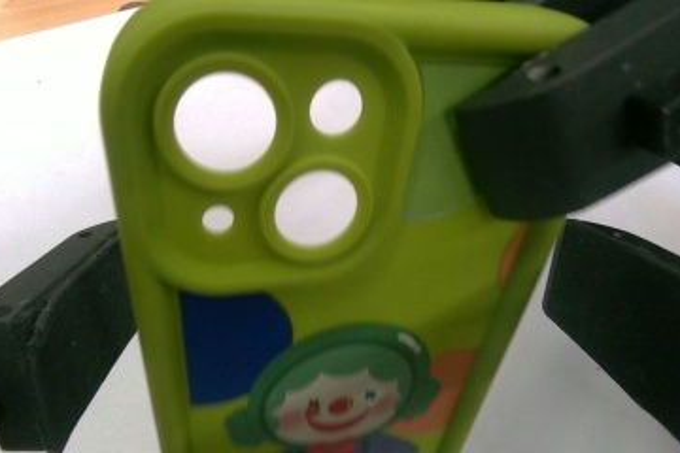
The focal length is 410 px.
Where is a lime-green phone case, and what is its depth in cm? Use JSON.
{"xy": [331, 278], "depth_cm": 7.2}
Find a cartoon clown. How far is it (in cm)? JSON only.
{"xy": [348, 382], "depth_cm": 8.8}
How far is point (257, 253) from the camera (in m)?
0.07
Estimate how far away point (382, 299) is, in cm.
7.9
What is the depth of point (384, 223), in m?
0.07
